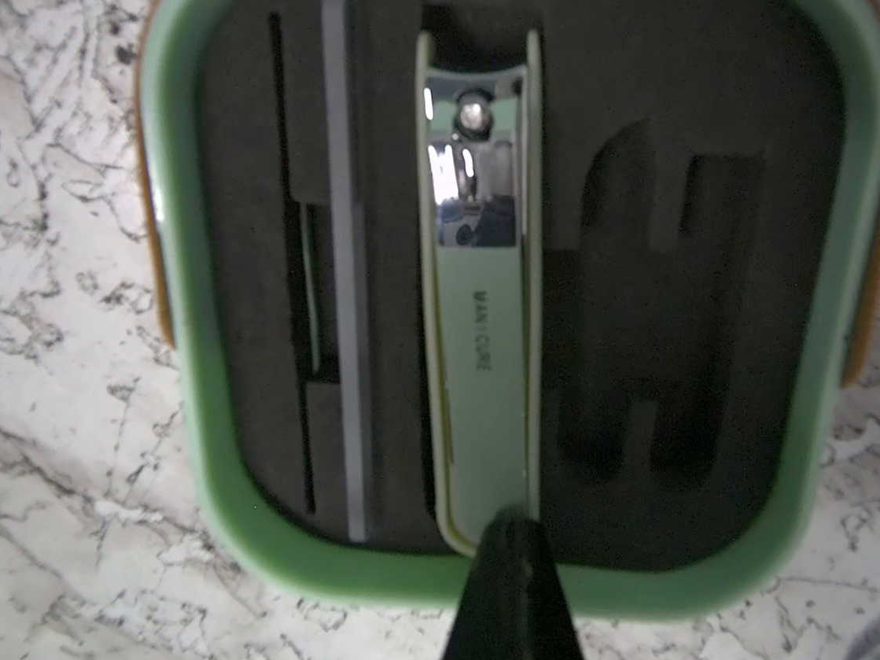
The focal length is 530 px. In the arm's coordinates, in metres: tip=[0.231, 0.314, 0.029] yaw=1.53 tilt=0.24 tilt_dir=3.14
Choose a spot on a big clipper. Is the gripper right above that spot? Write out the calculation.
Big clipper: pixel (486, 329)
Going straight down, the gripper lands at: (520, 487)
Offset right in the image ≈ -0.006 m
Offset up in the image ≈ 0.040 m
Image right, in the arm's axes = (cos(yaw), sin(yaw)) = (cos(1.53), sin(1.53)) = (0.041, 0.999)
Image up, in the arm's axes = (-sin(yaw), cos(yaw)) = (-0.999, 0.041)
Move = offset right × image right + offset up × image up = -0.006 × (0.041, 0.999) + 0.040 × (-0.999, 0.041) = (-0.040, -0.004) m
New position = tip + move = (0.231, 0.314) + (-0.040, -0.004) = (0.191, 0.310) m
Length of the move = √((-0.040)² + (-0.004)²) = 0.040 m
Lined up (within 0.02 m)? 0.040 ≥ 0.02, so no
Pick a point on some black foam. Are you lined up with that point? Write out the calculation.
Black foam: pixel (792, 207)
Going straight down, the gripper lands at: (520, 487)
Offset right in the image ≈ 0.043 m
Offset up in the image ≈ 0.059 m
Image right, in the arm's axes = (cos(yaw), sin(yaw)) = (cos(1.53), sin(1.53)) = (0.041, 0.999)
Image up, in the arm's axes = (-sin(yaw), cos(yaw)) = (-0.999, 0.041)
Move = offset right × image right + offset up × image up = 0.043 × (0.041, 0.999) + 0.059 × (-0.999, 0.041) = (-0.057, 0.045) m
New position = tip + move = (0.231, 0.314) + (-0.057, 0.045) = (0.174, 0.359) m
Length of the move = √((-0.057)² + 0.045²) = 0.073 m
Lined up (within 0.02 m)? 0.073 ≥ 0.02, so no
